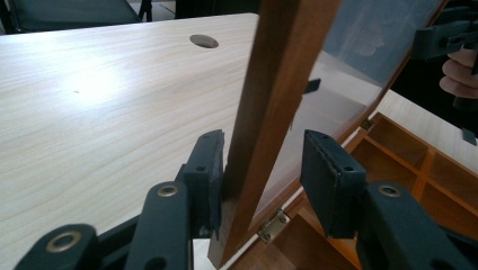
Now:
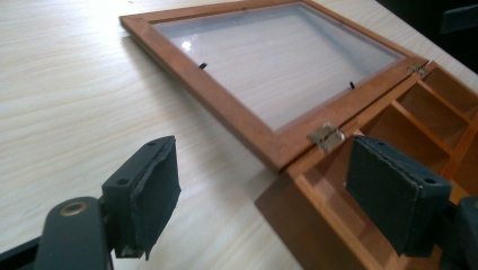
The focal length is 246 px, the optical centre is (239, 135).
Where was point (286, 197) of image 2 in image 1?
out of view
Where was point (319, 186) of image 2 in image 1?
[280, 266]
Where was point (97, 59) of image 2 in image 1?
[36, 159]
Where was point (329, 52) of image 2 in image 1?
hidden
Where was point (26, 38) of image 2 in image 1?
out of view
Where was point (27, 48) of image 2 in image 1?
out of view
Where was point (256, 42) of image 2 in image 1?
[209, 112]
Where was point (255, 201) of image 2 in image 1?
out of view
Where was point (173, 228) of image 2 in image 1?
out of view
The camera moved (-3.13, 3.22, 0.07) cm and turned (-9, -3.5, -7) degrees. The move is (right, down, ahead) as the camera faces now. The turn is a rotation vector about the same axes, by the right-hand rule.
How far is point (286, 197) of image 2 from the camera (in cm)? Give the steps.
In image 1: out of view, so can't triangulate
Depth by eye ≈ 13.7 cm
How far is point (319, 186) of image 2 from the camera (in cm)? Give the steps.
In image 1: (280, 266)
Lens distortion: small
With the camera's turn undone = (280, 266) rotated by (9, 3.5, 7) degrees = (279, 225)
Shift in x = 279 - 319 = -40 px
Pixels from centre = 279 - 239 = 40 px
Depth = (focal length · move right - pixels from centre · move ahead) / shift = (246 · (-3.13) - 40 · 0.07) / (-40) = (-769.98 - 2.8) / (-40) = -772.78 / (-40) = 19.3 cm
